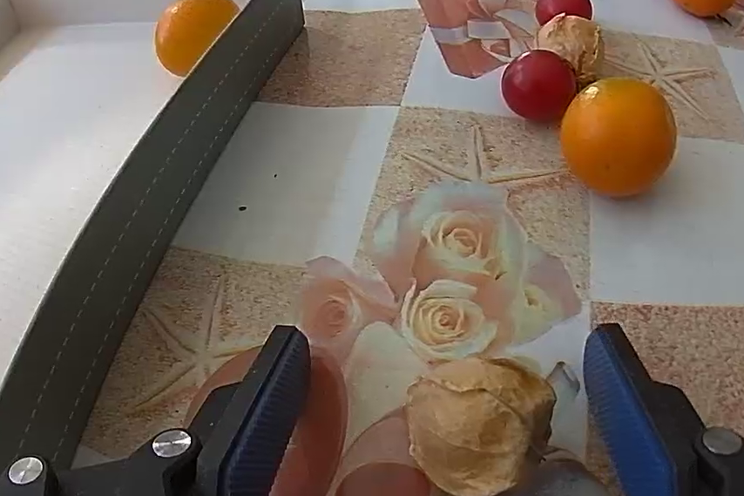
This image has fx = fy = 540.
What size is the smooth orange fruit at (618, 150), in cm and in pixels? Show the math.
Real span: about 3.3 cm
Opposite edges: (618, 77), (618, 196)
Span in pixels = 196 - 77 = 119 px
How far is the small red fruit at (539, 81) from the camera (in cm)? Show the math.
Real span: about 2.3 cm
Opposite edges: (517, 114), (558, 54)
Span in pixels = sqrt((558 - 517)^2 + (114 - 54)^2) = 73 px
Depth = focal length * real span / span in pixels = 540 * 2.3 / 73 = 17.0 cm
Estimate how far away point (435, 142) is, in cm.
16.8
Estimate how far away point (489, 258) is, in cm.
14.0
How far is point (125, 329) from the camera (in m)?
0.12
